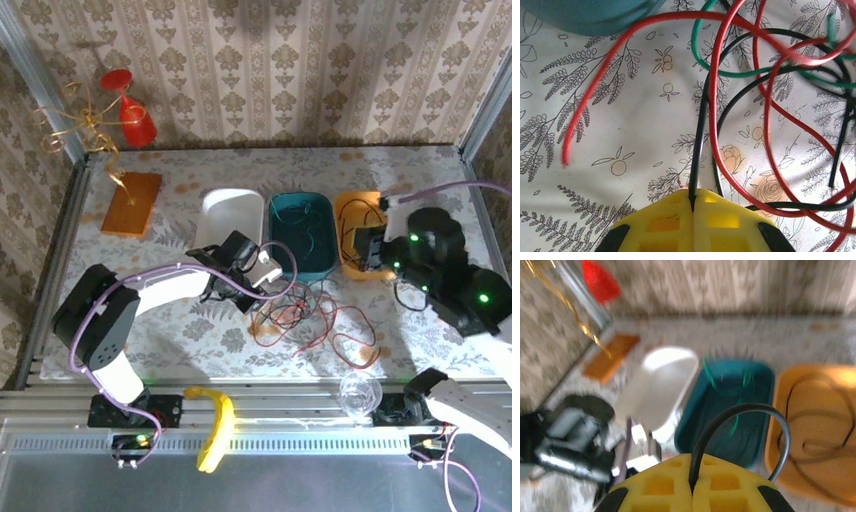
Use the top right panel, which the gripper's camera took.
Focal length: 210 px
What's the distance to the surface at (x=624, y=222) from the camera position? Estimated at 6.6 centimetres.
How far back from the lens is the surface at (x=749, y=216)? Approximately 6.7 centimetres.
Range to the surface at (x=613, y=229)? Looks like 6.2 centimetres.
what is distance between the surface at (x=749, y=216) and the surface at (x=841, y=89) Around 13.5 centimetres.
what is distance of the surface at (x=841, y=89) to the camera 14.8 centimetres, roughly.
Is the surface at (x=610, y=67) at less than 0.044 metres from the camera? No
